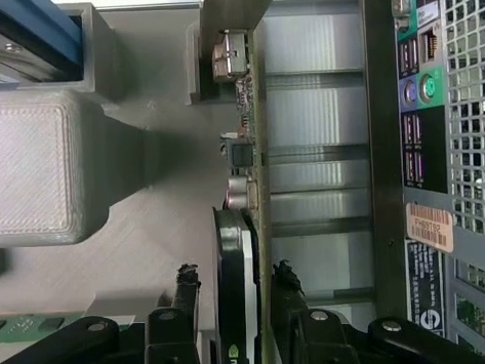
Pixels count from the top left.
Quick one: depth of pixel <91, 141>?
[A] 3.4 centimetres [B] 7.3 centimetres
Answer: B
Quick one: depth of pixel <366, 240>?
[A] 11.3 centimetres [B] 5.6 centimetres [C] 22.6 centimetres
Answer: C
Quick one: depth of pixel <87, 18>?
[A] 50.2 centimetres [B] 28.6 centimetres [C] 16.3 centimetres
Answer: C
